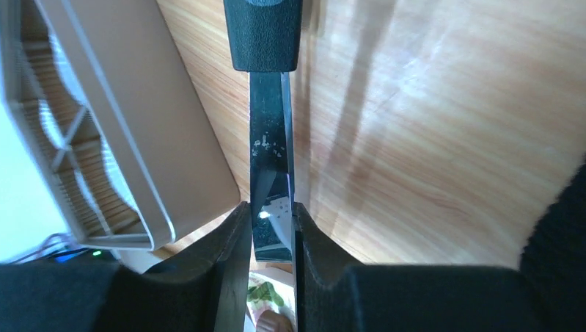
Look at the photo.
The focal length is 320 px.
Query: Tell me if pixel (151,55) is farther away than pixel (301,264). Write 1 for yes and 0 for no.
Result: 1
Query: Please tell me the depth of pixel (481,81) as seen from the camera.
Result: 9.6 cm.
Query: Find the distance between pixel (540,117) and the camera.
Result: 9.0 cm.
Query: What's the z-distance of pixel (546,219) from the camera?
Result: 9.7 cm.
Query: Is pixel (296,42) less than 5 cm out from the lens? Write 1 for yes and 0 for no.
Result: 0
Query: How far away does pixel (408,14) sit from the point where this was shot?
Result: 10.3 cm.
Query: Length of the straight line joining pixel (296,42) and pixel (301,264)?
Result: 6.9 cm.
